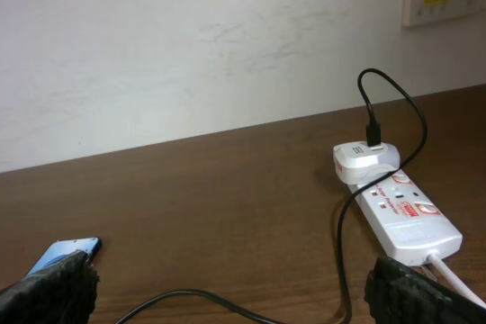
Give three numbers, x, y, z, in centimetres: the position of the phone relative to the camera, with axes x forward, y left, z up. (37.8, 22.5, -11.3)
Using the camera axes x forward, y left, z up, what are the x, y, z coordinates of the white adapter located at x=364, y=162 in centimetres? (33.8, -15.1, -0.1)
